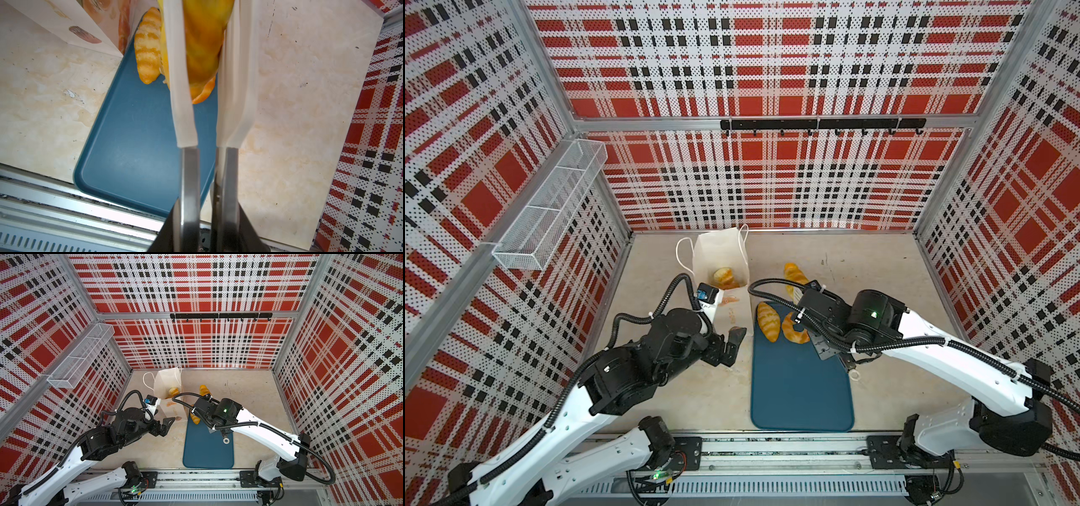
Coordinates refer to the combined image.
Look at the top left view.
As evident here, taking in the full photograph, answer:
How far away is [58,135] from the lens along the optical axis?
275 mm

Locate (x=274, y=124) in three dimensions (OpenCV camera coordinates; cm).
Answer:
(18.5, 0.4, 37.0)

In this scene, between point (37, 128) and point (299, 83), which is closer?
point (37, 128)

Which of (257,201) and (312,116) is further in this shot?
(312,116)

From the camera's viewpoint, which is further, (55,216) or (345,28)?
(345,28)

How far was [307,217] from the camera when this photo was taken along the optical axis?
400 mm

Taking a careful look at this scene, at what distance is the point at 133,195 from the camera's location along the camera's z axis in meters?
0.302

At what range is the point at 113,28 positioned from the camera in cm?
22.7

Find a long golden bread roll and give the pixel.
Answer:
(202, 43)

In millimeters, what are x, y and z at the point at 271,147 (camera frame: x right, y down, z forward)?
(176, 59, 370)

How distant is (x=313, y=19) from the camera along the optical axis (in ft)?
1.268

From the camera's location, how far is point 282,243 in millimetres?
386

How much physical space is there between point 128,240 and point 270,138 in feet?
1.301

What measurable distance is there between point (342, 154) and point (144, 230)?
629 mm

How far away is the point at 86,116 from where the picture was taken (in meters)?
0.284

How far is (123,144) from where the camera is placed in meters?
0.295

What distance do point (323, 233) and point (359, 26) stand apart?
0.605m
